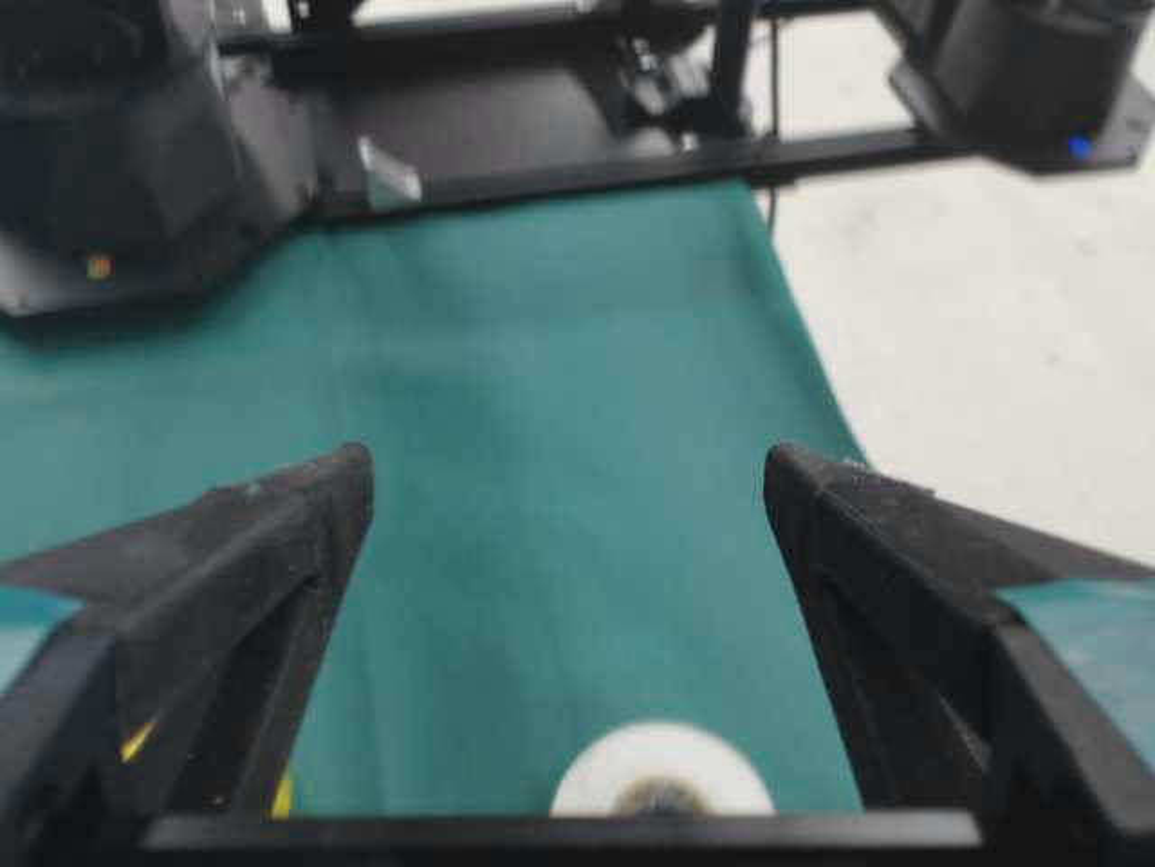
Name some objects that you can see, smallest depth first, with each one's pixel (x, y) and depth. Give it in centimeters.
- white tape roll: [641, 766]; 39.6 cm
- yellow object: [100, 266]; 55.5 cm

